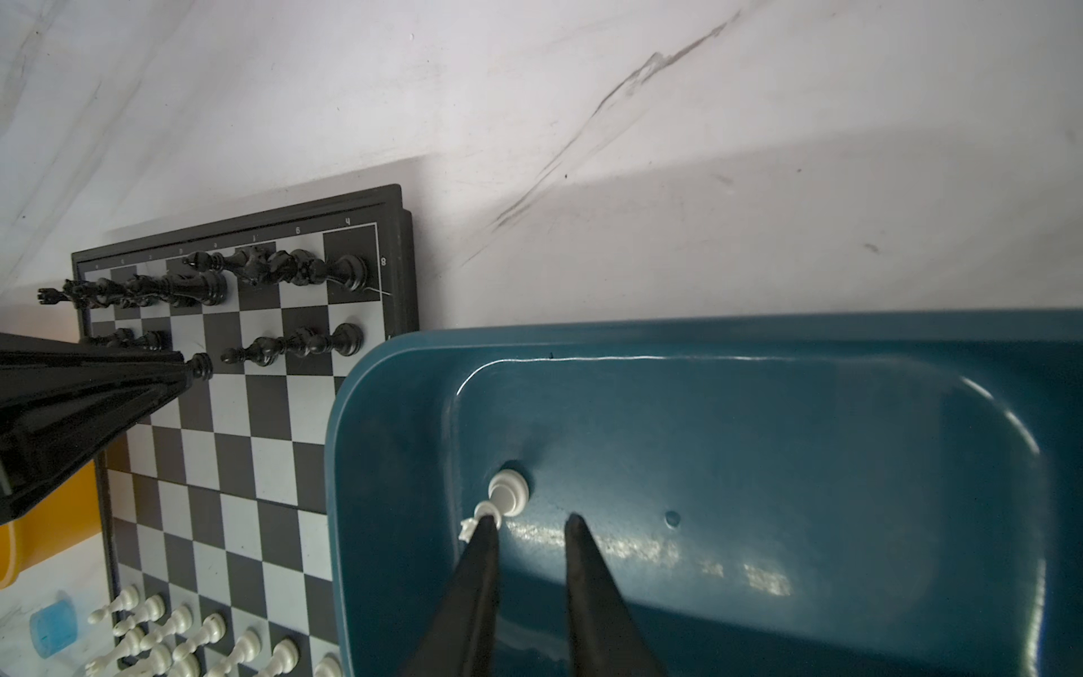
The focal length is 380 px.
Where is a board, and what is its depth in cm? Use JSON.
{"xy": [212, 473], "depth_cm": 24.6}
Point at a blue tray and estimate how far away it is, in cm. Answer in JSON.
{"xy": [821, 480], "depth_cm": 13.9}
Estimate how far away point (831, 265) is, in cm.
13.6
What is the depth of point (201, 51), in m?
0.255
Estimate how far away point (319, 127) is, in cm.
22.0
